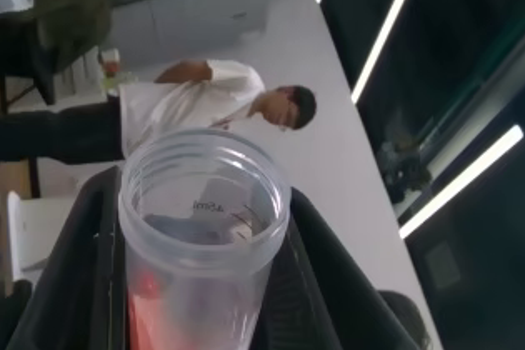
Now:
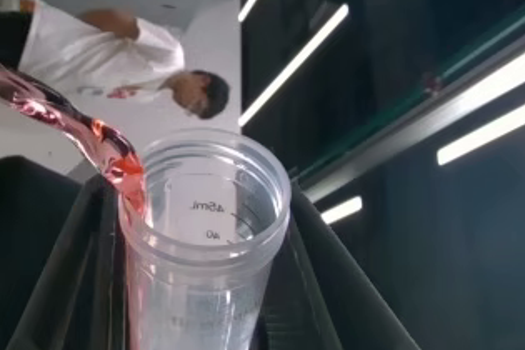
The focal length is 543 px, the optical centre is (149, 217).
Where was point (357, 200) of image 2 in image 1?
[516, 130]
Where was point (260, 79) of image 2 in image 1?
[361, 45]
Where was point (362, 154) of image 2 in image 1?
[503, 78]
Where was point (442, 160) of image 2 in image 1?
out of view
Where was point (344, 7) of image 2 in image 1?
out of view
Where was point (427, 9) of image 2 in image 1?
out of view
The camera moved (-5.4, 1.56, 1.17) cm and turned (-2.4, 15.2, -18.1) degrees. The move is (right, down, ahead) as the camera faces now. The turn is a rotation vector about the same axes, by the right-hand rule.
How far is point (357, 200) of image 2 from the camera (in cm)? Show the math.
In image 1: (516, 130)
Lens distortion: too large to triangulate
Estimated depth ≈ 459.8 cm
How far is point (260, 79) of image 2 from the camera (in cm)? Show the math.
In image 1: (361, 45)
Lens distortion: small
Corrected for the turn = (361, 45) rotated by (2.4, -15.2, 18.1) degrees = (253, 82)
Shift in x = 253 - 260 = -7 px, too small to triangulate
Estimated depth ≈ 504.3 cm
